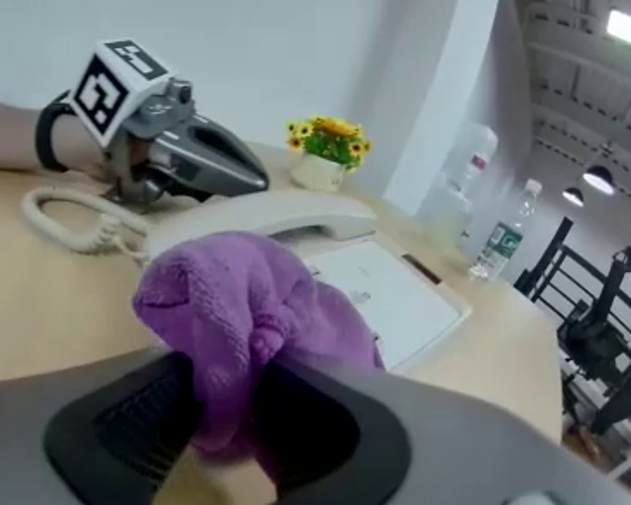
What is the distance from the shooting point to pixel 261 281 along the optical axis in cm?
9.9

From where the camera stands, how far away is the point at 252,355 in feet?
0.293

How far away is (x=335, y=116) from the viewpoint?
109.2 centimetres

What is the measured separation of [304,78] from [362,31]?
376mm

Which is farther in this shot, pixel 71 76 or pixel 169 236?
pixel 71 76

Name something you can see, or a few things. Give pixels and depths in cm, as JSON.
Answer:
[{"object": "phone", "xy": [388, 288], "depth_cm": 20.0}, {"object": "cloth", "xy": [242, 302], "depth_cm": 8.9}]

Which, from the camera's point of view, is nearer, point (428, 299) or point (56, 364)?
point (56, 364)

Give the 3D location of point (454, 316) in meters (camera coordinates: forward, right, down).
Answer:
(0.198, 0.106, 0.048)

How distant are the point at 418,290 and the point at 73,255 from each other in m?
0.271

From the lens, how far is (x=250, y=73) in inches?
29.22

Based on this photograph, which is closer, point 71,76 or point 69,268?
point 69,268

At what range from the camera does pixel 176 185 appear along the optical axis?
24.3 centimetres

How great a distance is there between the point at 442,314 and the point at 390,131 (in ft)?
3.835

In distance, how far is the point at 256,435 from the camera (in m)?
0.098

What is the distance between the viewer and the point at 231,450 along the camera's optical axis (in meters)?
0.100

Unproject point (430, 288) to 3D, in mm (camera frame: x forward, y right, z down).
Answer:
(212, 91, 29)

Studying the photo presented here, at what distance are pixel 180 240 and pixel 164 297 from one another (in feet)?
0.256

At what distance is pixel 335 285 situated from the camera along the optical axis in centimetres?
18.9
